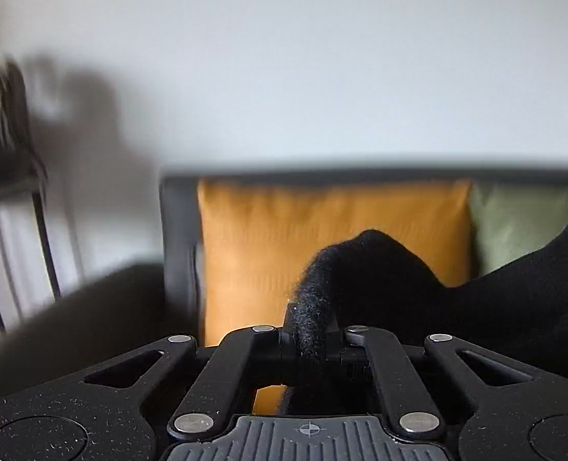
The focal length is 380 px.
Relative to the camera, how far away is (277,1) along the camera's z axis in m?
0.619

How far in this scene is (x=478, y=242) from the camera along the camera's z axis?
0.486 m

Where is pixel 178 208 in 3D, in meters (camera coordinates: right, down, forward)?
(-0.186, -0.039, 0.671)

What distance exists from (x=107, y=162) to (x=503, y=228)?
0.733 m

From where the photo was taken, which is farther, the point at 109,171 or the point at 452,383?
the point at 109,171

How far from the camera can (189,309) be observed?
0.652 m

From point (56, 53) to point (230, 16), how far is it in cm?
41.9

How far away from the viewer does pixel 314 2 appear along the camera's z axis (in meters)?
0.610

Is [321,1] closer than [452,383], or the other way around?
[452,383]

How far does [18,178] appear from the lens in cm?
60.7

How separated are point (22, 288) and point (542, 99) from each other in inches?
49.96

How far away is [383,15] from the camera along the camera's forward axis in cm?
59.6

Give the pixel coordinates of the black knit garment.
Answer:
(547, 308)

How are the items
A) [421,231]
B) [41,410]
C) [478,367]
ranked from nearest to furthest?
[41,410]
[478,367]
[421,231]

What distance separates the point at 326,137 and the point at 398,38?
0.733ft

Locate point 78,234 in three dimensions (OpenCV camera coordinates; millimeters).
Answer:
(-462, 11, 783)

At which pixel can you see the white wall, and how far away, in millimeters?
(318, 51), 628 millimeters

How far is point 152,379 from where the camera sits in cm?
7.4

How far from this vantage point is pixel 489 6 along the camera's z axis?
557 mm

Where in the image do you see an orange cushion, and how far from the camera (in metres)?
(291, 231), 0.503 metres
